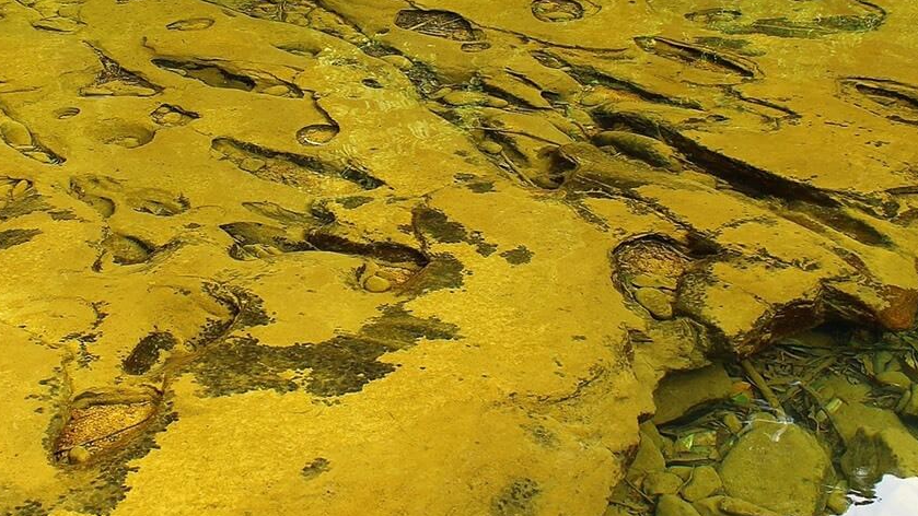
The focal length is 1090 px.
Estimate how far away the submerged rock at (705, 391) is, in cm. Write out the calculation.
Opposite edges: (650, 421), (743, 382)
Physical size ~ 19.4 cm
Apparent size = sqrt((743 - 650)**2 + (421 - 382)**2) = 101 px
Distance from the camera = focal length * physical size / apparent size = 1090 * 19.4 / 101 = 209.4 cm
